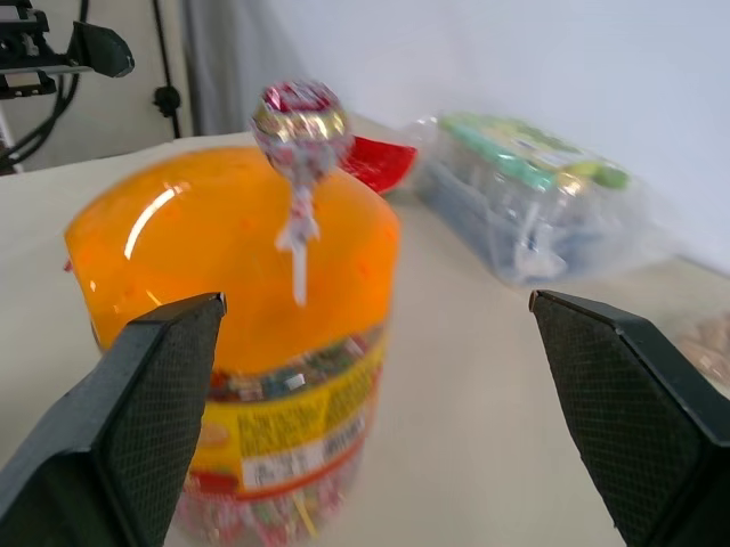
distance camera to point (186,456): 80 millimetres
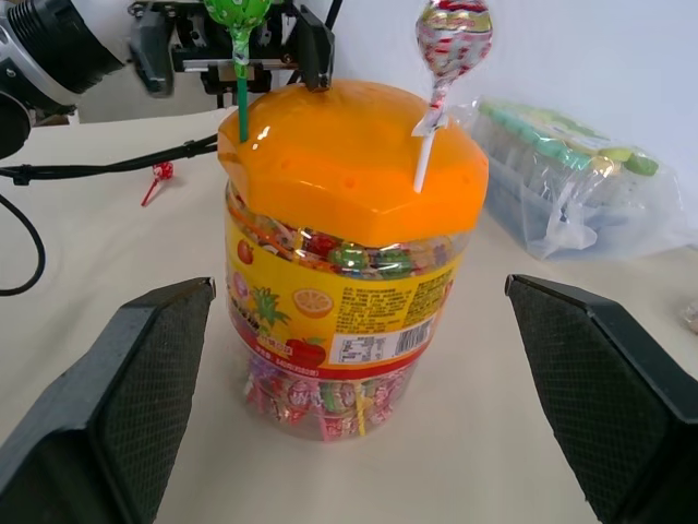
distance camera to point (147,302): 76 millimetres
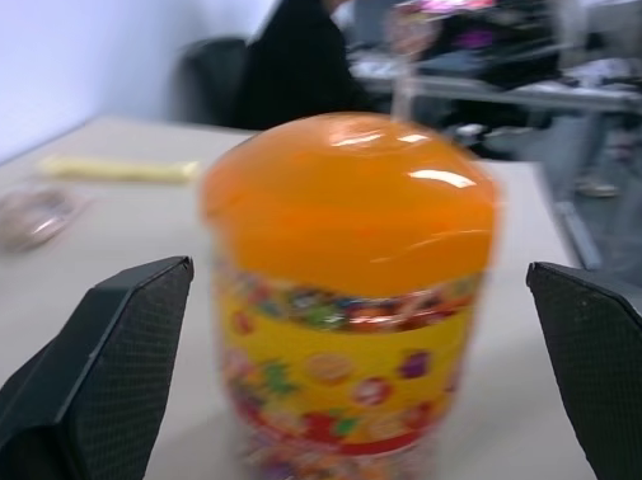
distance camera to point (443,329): 175 millimetres
